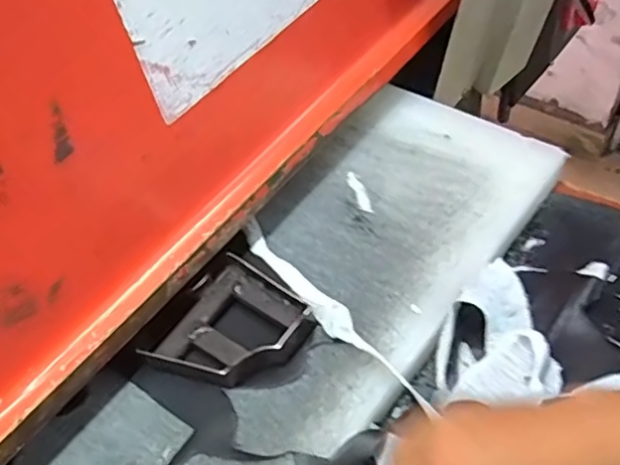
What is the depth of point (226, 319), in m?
0.497
